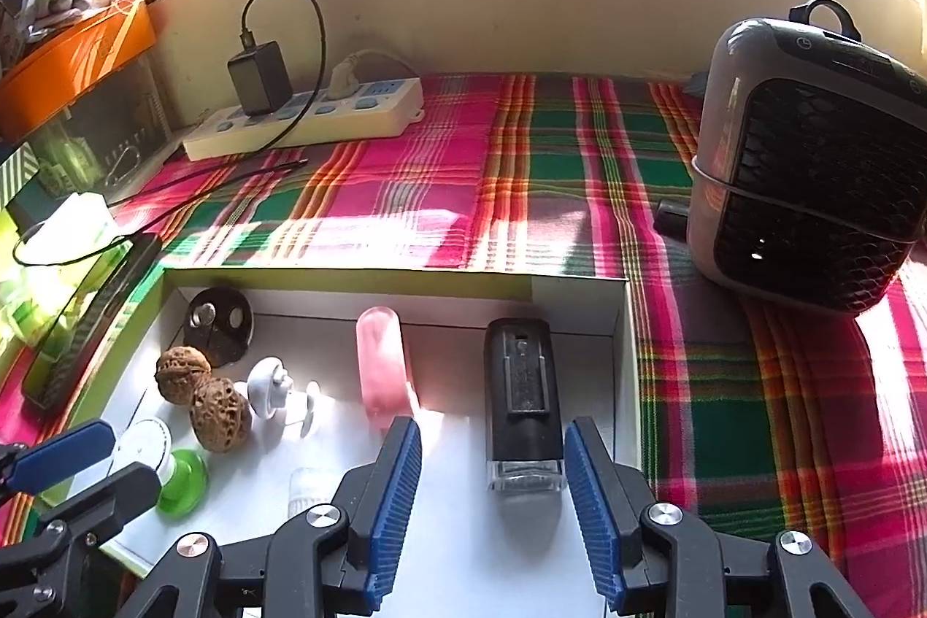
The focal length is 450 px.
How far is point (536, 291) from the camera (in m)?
0.178
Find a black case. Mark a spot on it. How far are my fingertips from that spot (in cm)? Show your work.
Where the fingertips would meet: at (492, 440), depth ≈ 12.9 cm
Black case: at (522, 404), depth ≈ 15.1 cm
Forward = object depth − fingertip depth = 15.1 − 12.9 = 2.2 cm
Right of the fingertips ≈ 1.0 cm
Down from the fingertips ≈ -0.7 cm
Total distance = √(forward² + right² + down²) = √(2.2² + 1.0² + (-0.7)²) = 2.5 cm
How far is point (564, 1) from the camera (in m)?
0.350
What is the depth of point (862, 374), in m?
0.165
